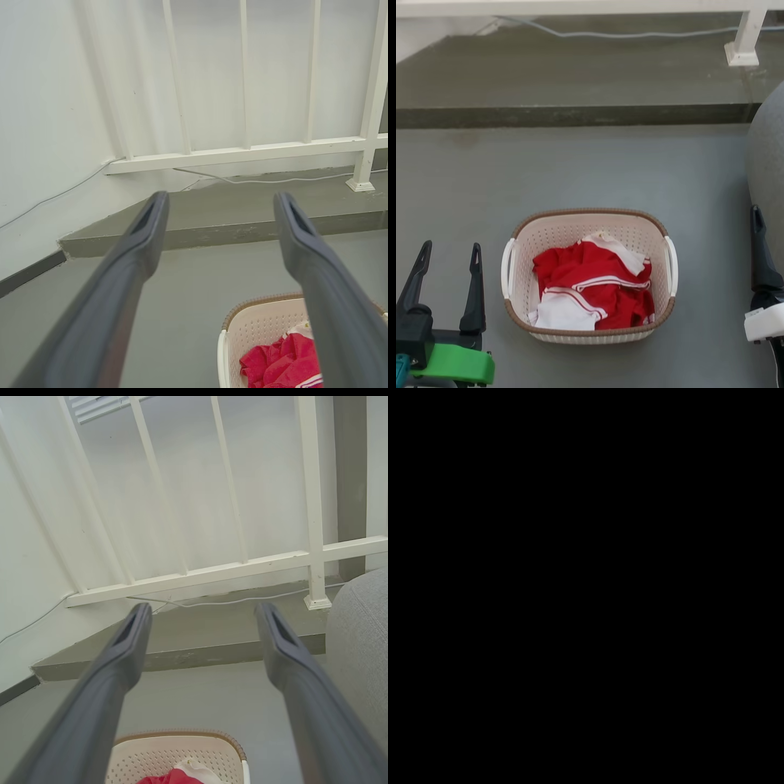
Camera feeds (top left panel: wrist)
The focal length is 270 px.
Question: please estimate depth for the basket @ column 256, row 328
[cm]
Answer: Roughly 49.4 centimetres

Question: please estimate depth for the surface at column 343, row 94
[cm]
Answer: Roughly 94.0 centimetres

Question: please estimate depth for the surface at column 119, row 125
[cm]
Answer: Roughly 79.8 centimetres

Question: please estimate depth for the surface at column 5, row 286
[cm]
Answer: Roughly 76.3 centimetres

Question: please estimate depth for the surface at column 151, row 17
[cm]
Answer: Roughly 78.4 centimetres

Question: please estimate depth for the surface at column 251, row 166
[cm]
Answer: Roughly 107.3 centimetres

